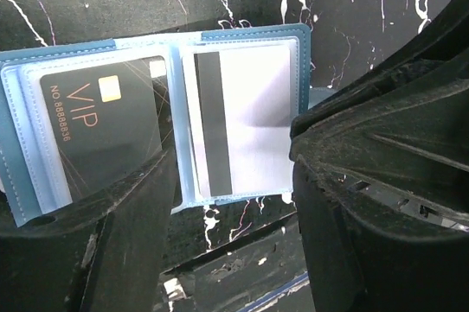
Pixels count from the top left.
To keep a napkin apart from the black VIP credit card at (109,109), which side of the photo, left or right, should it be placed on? right
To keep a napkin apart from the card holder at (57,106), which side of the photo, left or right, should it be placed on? right
